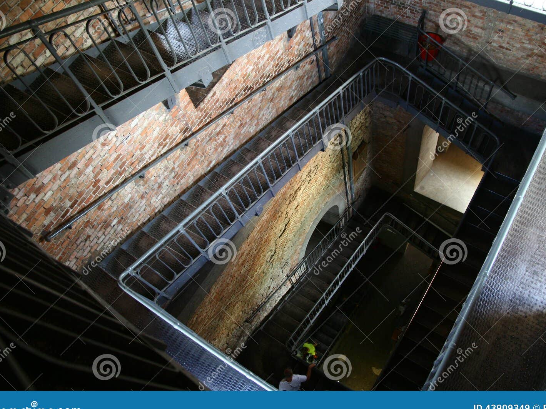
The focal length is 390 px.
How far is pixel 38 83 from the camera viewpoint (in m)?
4.43

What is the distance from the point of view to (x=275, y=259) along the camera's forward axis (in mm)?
9232

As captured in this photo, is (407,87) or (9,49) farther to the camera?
(407,87)

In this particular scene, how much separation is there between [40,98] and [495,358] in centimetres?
487

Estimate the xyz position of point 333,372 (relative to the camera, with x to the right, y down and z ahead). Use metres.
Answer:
(1.61, 4.48, 10.40)

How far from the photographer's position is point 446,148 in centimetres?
1168

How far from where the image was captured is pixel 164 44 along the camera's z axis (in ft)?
16.0

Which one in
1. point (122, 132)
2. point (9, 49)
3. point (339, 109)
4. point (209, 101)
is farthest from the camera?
point (339, 109)

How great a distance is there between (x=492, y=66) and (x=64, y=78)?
7.39 metres

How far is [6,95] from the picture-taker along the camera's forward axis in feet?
13.8

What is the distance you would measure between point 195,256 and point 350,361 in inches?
282

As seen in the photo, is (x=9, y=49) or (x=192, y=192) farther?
(x=192, y=192)

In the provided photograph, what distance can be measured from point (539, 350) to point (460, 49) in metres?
6.26

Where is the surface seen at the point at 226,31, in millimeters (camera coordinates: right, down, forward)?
(-589, -2215, 5000)

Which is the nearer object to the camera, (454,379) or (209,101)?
(454,379)

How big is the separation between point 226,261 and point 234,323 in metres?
2.36

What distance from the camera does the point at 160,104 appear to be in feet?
18.2

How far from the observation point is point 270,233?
27.6 feet

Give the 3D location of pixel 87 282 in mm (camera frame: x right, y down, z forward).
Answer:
(-2585, 1094, 5517)

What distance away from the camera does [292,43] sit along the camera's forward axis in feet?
24.1

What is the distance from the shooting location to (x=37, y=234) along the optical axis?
4.92 meters

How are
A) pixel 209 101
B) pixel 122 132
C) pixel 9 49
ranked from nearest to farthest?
pixel 9 49
pixel 122 132
pixel 209 101

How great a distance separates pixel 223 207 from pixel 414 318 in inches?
176
